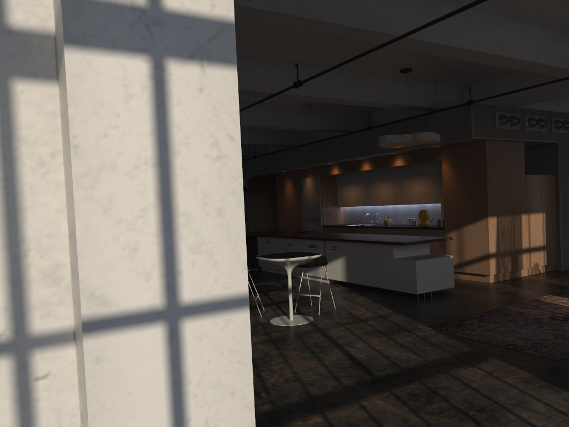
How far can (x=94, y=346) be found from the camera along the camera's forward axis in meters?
1.09

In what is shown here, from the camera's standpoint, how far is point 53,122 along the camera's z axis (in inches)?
45.7

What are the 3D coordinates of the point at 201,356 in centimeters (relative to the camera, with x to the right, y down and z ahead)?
(-26, 33, 122)

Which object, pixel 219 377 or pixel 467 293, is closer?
pixel 219 377

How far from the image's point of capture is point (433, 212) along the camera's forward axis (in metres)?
11.5

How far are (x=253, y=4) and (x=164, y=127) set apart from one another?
3769 mm

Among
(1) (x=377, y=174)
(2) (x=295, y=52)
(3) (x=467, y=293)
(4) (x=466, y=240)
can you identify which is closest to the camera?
(2) (x=295, y=52)

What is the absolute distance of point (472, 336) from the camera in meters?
5.81

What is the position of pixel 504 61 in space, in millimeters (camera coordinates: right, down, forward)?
(2706, -2211, 6685)

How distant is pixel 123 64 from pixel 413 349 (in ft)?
16.1

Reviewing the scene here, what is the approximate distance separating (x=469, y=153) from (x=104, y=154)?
9256mm

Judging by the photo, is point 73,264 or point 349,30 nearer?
point 73,264

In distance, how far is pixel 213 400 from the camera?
1.24 metres

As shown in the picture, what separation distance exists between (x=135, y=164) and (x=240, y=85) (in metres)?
6.77

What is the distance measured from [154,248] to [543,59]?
7.22 meters

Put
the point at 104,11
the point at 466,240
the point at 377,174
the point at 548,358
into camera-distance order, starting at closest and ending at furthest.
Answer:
the point at 104,11 → the point at 548,358 → the point at 466,240 → the point at 377,174

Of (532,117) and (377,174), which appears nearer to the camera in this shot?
(532,117)

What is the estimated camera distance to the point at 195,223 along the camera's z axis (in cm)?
121

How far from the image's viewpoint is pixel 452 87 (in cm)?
1012

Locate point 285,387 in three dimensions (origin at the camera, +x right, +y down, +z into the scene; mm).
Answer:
(-177, 1485, 4487)

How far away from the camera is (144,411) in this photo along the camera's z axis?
3.76ft

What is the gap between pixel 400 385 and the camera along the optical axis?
4395 mm

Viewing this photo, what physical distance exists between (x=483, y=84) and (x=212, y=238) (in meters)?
9.81
